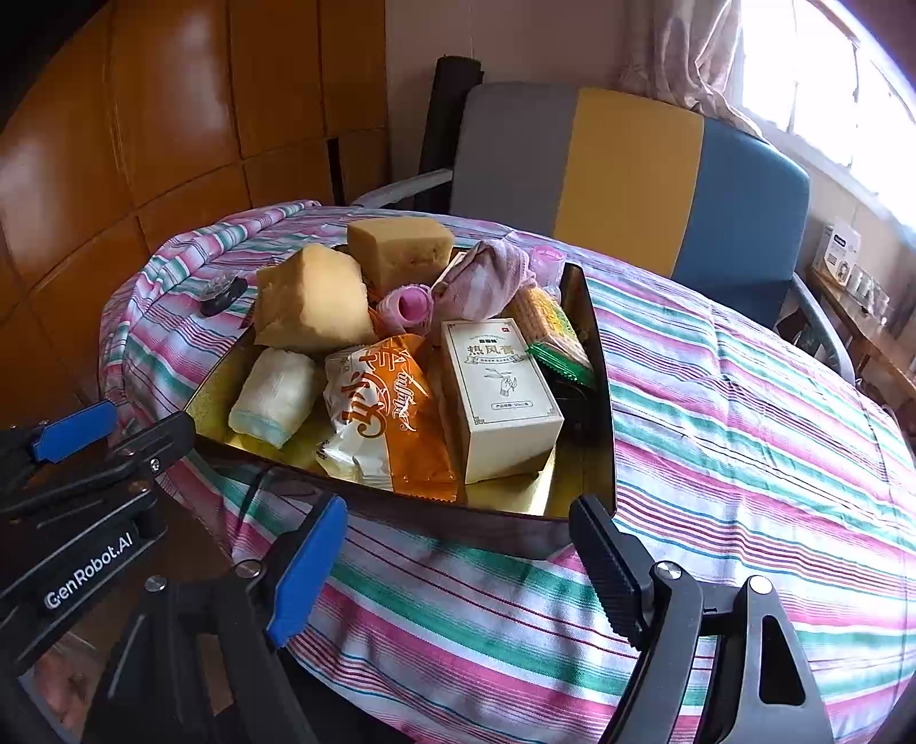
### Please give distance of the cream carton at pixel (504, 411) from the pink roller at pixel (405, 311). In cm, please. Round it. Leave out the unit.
11

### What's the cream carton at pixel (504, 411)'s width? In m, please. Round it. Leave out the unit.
0.06

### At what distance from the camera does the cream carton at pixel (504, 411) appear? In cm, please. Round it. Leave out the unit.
18

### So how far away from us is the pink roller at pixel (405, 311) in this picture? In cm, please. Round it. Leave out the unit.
24

